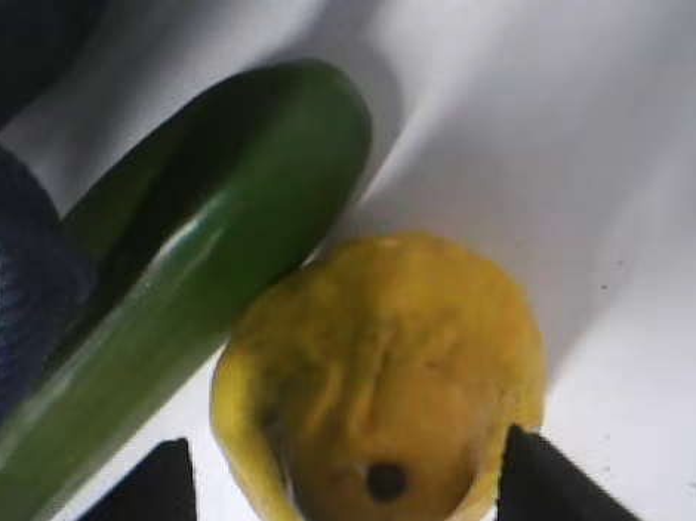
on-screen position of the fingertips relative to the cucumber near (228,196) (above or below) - Below.
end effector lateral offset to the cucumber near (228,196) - Left by 2.3 centimeters.
